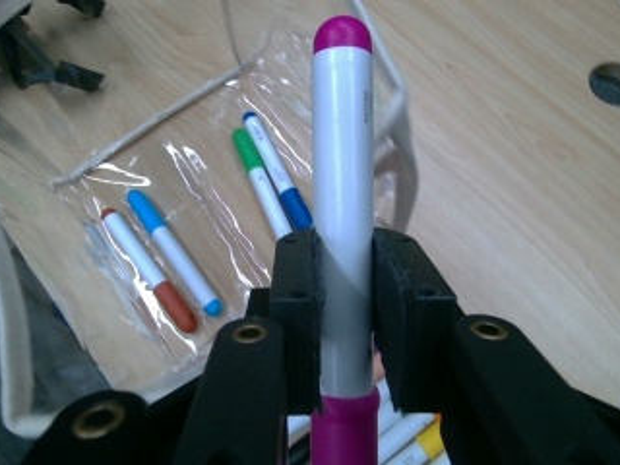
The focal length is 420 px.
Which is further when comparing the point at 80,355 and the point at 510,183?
the point at 510,183

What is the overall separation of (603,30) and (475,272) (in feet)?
0.950

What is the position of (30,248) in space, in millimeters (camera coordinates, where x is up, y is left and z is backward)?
(-15, 247, -367)

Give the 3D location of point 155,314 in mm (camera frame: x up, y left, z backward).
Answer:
(-67, 126, -343)

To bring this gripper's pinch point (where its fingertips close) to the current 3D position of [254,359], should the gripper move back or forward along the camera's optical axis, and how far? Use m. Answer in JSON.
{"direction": "back", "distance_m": 0.049}

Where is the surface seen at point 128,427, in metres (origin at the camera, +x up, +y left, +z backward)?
(-0.025, 0.023, -0.054)

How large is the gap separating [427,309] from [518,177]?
1.135 ft

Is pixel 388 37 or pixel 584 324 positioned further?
pixel 388 37

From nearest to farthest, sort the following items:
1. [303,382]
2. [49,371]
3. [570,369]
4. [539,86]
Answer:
1. [303,382]
2. [570,369]
3. [49,371]
4. [539,86]

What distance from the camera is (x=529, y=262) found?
34.7cm

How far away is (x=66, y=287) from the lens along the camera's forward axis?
35.5cm

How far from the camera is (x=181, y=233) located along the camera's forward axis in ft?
1.202

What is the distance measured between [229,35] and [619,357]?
45.1 centimetres

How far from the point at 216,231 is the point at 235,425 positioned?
324 millimetres

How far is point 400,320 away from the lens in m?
0.077

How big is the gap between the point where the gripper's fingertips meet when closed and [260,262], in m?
0.249

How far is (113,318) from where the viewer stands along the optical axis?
34.5 centimetres

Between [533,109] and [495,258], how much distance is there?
15.3cm

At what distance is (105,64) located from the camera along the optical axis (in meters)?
0.427

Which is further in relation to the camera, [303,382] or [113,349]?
[113,349]

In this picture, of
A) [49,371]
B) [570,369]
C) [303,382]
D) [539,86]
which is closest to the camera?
[303,382]

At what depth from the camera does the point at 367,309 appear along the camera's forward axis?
0.327ft

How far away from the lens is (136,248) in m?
0.349

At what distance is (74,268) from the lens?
36.0cm

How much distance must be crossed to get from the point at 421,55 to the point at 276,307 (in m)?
0.407

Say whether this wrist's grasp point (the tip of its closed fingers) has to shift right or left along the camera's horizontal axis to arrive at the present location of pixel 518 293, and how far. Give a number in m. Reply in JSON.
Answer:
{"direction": "right", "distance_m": 0.160}

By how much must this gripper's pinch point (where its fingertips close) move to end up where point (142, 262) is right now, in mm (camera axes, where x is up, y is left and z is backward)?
(-18, 146, -232)
